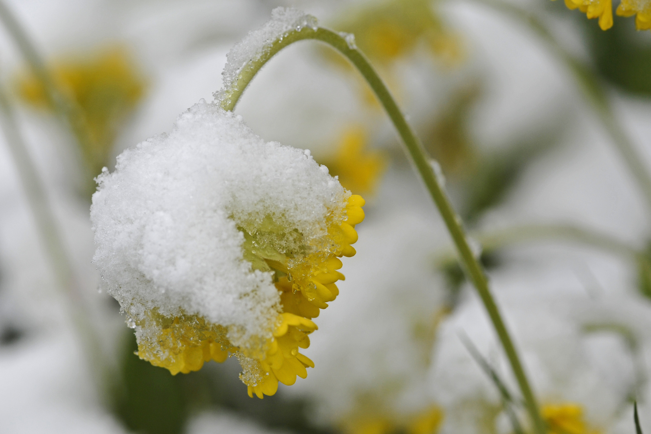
Width-wise, the snow cap on flower at <223, 244> comes in at 5 cm.
Along the camera's viewing axis, the yellow flower cluster at <287, 329> is 14 cm out.
The overall length of the yellow flower cluster at <287, 329> works out to 5 cm.
